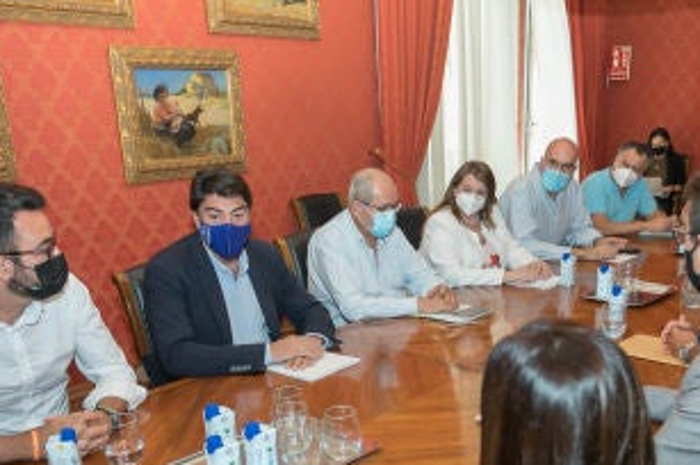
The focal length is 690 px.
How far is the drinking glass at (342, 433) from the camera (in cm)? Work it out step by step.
Opposite edges: (342, 405), (342, 462)
Physical size ≈ 13.1 cm
Apparent size = 462 − 405 = 57 px
Depth = focal length × physical size ÷ apparent size = 690 × 13.1 ÷ 57 = 158.6 cm
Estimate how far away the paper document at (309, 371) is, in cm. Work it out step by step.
Opposite edges: (267, 369), (360, 359)
Physical size ≈ 29.5 cm
Apparent size = √((360 − 267)² + (369 − 359)²) = 94 px
Depth = focal length × physical size ÷ apparent size = 690 × 29.5 ÷ 94 = 216.5 cm
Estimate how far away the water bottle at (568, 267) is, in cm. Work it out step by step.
Opposite edges: (568, 251), (567, 287)
Physical size ≈ 16.3 cm
Apparent size = √((568 − 567)² + (287 − 251)²) = 36 px
Depth = focal length × physical size ÷ apparent size = 690 × 16.3 ÷ 36 = 312.4 cm
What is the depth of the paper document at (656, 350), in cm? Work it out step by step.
Opposite edges: (620, 346), (679, 358)
Physical size ≈ 19.9 cm
Apparent size = √((679 − 620)² + (358 − 346)²) = 60 px
Depth = focal length × physical size ÷ apparent size = 690 × 19.9 ÷ 60 = 228.8 cm
